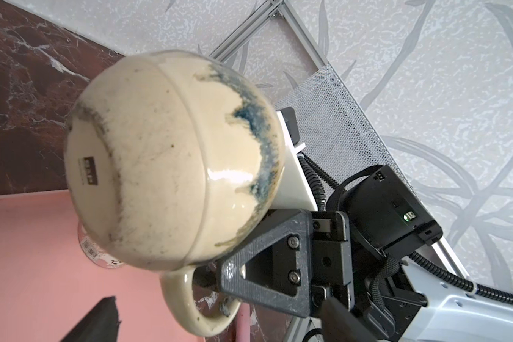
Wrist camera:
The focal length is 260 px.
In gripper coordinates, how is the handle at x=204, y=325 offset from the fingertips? 0.3 in to the left, 1.5 in down, 0.8 in forward.
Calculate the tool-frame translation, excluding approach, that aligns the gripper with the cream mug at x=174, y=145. 0.6 in to the left, 2.2 in up.
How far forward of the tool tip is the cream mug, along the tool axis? About 0.6 in.
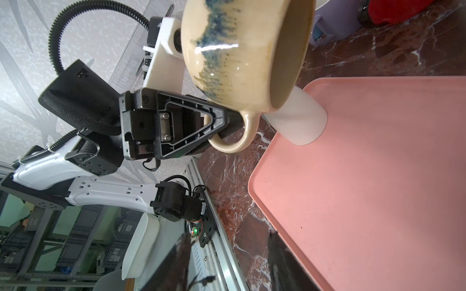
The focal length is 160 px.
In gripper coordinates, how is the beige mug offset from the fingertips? 0.4 in to the right, 3.8 in up, 1.8 in forward.
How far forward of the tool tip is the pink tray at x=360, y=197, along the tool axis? About 4.0 in.
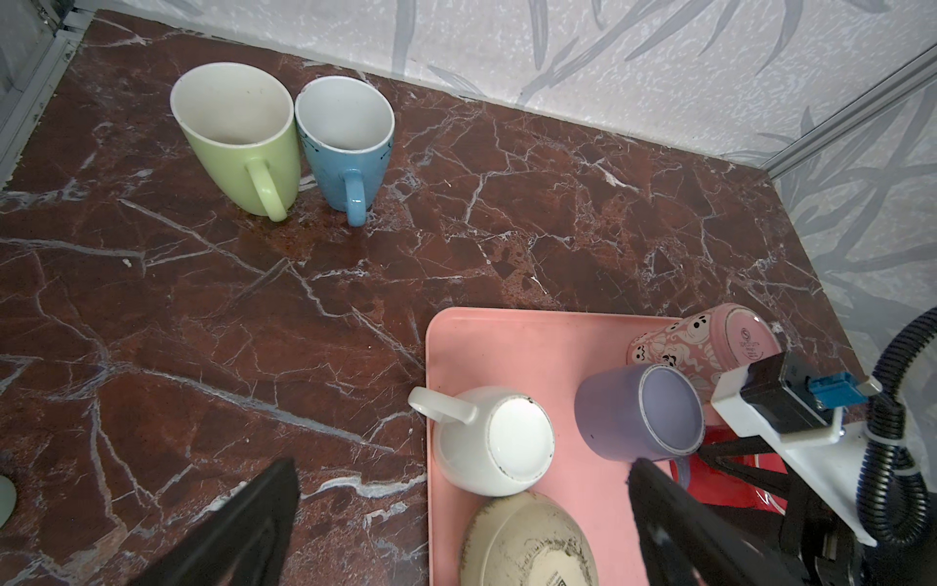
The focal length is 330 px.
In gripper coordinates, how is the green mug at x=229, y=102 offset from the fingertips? 8.1 in to the left, 3.8 in up, 10.3 in forward.
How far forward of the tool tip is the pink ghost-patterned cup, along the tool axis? About 7.5 in.
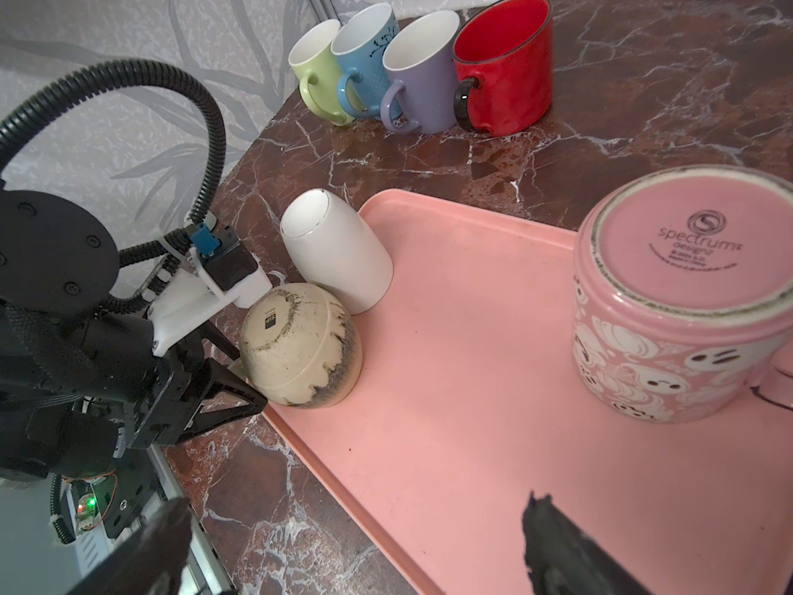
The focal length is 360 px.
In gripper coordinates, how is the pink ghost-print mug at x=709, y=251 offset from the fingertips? 5.8 in to the right, 1.5 in up, 3.3 in forward.
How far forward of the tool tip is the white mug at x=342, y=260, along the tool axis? About 9.6 in.
